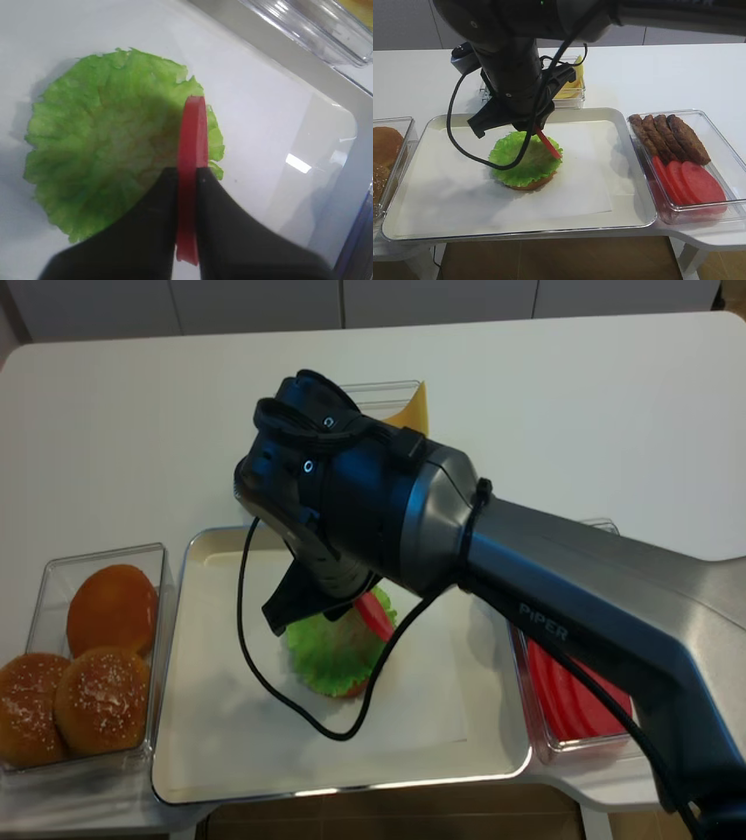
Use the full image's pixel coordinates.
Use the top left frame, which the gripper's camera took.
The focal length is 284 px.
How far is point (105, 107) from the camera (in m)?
0.169
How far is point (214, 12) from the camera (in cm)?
20.5
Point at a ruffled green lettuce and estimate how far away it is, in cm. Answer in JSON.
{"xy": [99, 157], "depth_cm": 17.0}
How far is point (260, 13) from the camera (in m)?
0.192
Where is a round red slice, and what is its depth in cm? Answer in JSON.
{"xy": [192, 131], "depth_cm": 11.9}
